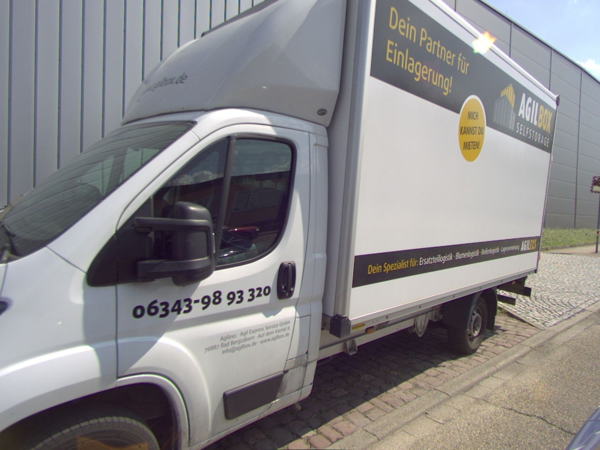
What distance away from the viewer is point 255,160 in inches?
83.7

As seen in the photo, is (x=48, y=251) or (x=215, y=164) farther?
(x=215, y=164)

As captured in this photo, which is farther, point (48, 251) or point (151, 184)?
point (151, 184)

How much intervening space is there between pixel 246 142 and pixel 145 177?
0.56m

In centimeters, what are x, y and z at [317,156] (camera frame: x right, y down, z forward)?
(11, -42, 239)

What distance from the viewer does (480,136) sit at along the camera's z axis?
11.6 feet

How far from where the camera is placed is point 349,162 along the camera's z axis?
97.2 inches

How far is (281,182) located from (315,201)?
276 millimetres

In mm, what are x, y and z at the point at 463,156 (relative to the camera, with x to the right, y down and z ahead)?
(1492, -603, 3341)

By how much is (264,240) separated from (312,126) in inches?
29.7

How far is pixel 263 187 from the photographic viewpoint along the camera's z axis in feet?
7.18

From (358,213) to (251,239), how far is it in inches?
29.3

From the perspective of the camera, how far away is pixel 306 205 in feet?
7.47

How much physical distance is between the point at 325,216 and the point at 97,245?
1453 millimetres

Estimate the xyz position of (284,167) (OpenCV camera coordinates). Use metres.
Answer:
(-0.08, -0.30, 1.98)

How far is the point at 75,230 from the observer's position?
5.03 ft

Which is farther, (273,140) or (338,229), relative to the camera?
(338,229)

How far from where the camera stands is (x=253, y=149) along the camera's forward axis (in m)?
2.04

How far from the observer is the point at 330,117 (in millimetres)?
2455

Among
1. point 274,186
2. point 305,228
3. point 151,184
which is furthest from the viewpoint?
point 305,228

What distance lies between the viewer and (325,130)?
2440 millimetres

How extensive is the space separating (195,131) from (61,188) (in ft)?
5.77

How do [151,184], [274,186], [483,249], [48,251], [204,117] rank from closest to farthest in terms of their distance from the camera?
[48,251] → [151,184] → [204,117] → [274,186] → [483,249]
